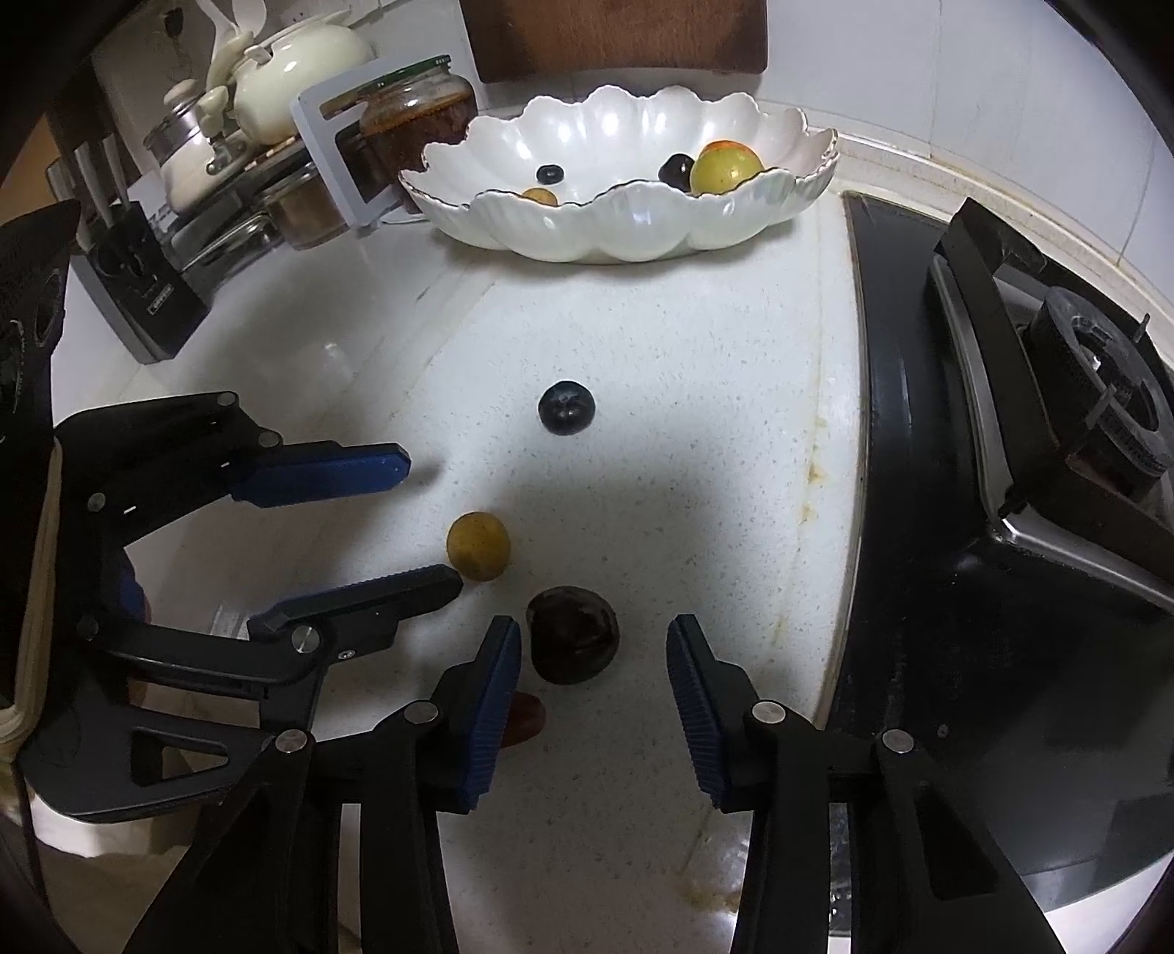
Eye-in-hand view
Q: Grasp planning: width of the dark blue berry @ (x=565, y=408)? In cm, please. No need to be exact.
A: around 2 centimetres
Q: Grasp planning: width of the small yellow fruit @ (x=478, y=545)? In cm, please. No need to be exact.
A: around 2 centimetres
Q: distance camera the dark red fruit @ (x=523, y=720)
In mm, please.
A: around 119 millimetres
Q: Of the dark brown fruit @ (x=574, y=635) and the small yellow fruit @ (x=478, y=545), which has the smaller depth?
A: the dark brown fruit
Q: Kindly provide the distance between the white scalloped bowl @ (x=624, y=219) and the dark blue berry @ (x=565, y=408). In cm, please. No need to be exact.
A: around 9 centimetres
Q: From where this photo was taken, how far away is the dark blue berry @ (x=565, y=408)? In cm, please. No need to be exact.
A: around 17 centimetres
